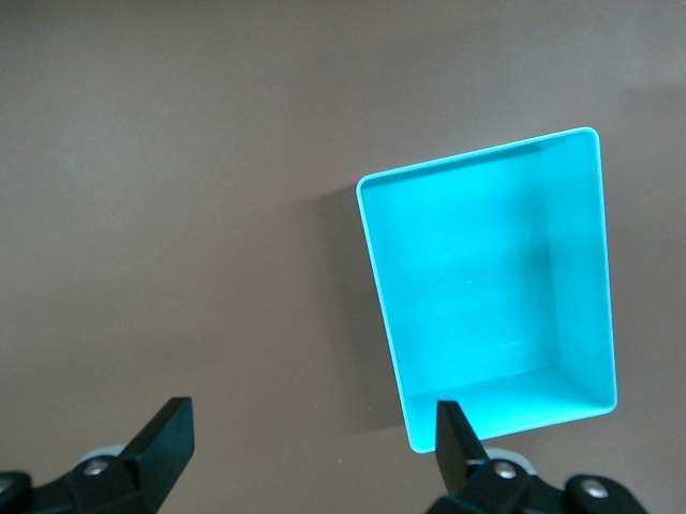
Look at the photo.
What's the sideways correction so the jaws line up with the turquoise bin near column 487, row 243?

right: 192mm

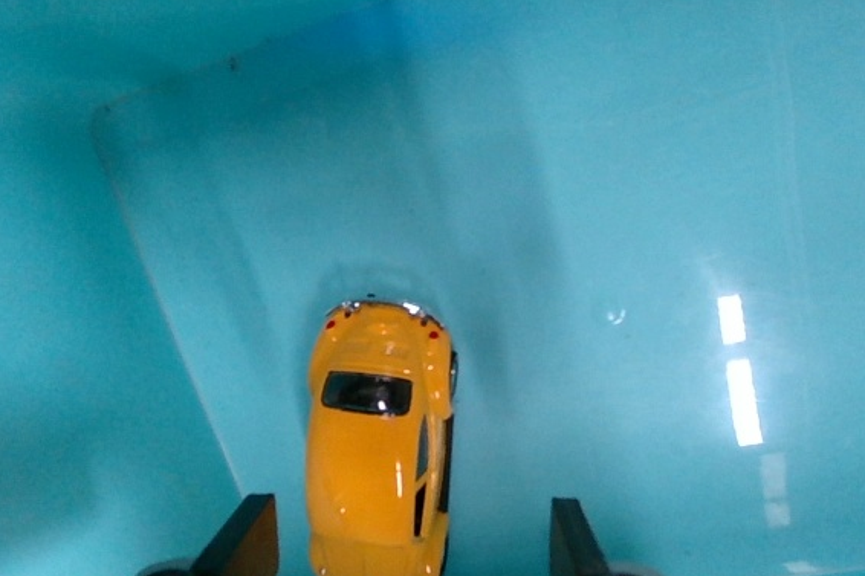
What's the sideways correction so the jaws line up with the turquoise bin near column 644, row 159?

right: 67mm

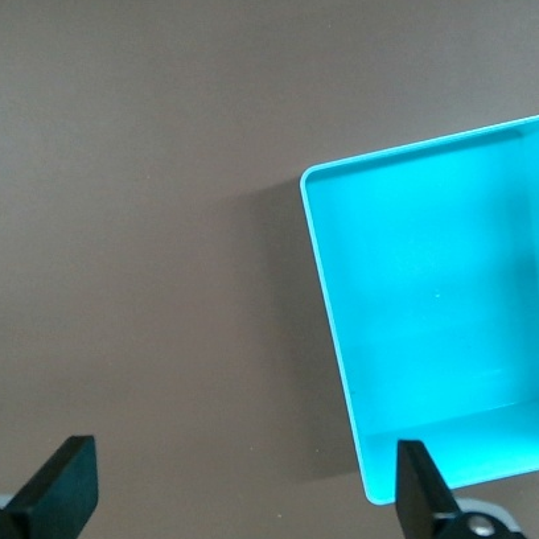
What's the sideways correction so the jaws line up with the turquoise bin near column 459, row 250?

right: 195mm

